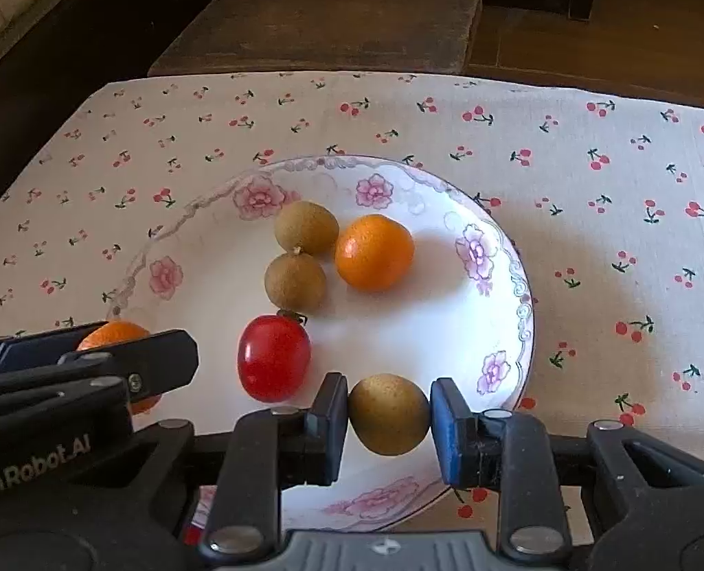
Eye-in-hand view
Find the depth of the glossy red cherry tomato near (273, 357). Report lengths in meters. Roughly 0.199 metres.
Report the depth value at the small smooth orange citrus near (374, 251). Report lengths in meters. Roughly 0.218 metres.
Taking depth into account, what's the distance between the glossy red cherry tomato near (273, 357) and the small smooth orange citrus near (374, 251)? Report lengths in meters. Roughly 0.062 metres.
Report the depth value at point (425, 215). Report lengths in meters. Roughly 0.240 metres.
